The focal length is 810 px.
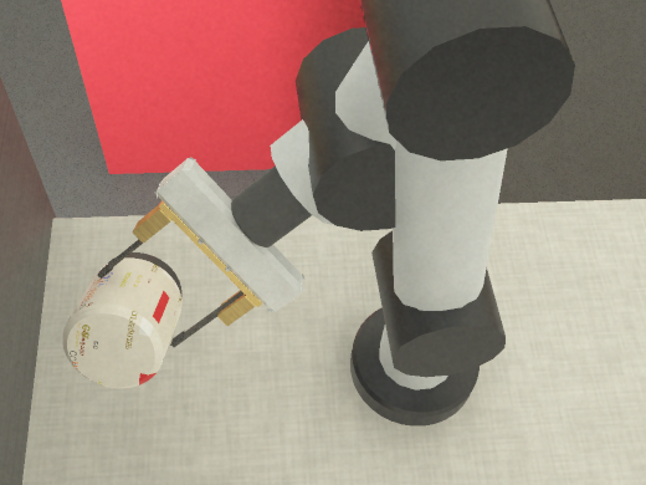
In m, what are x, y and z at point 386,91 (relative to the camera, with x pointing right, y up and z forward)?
(0.036, 0.084, 0.457)

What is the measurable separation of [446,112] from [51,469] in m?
0.595

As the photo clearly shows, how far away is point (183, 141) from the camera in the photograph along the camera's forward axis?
5.807 feet

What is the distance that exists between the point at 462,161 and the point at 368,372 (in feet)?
1.278

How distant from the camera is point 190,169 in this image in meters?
0.651

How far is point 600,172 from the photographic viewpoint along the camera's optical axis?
6.321 feet

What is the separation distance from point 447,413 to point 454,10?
0.533 m

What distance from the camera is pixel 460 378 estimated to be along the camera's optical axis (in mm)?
875

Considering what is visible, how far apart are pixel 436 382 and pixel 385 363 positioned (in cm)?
5.7

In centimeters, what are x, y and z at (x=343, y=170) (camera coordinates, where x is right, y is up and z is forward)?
(1.5, 5.1, 58.4)

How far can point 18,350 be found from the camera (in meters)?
0.829

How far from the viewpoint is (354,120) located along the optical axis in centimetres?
56.8

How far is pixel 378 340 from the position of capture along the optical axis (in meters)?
0.896

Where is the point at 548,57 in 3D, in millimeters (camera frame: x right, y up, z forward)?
(122, 99, 444)

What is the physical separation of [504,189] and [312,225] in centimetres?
97.2

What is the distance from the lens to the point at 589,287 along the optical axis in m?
0.990

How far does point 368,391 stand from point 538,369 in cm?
20.7

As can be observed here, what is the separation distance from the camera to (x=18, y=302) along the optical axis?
0.838m
